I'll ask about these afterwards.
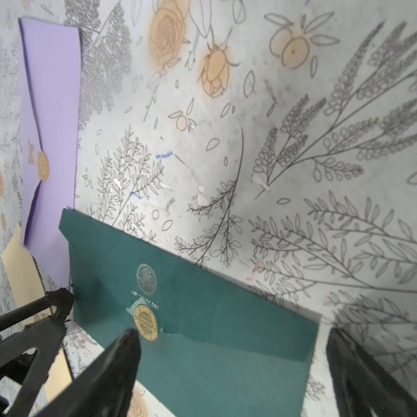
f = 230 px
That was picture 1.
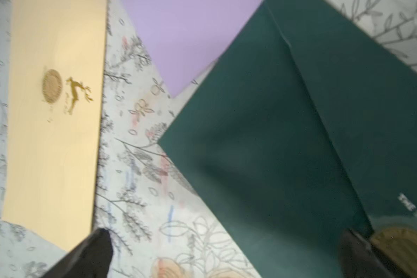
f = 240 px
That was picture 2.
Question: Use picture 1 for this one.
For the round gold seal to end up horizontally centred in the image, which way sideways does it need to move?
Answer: Right

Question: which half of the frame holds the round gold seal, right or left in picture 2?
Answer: Right

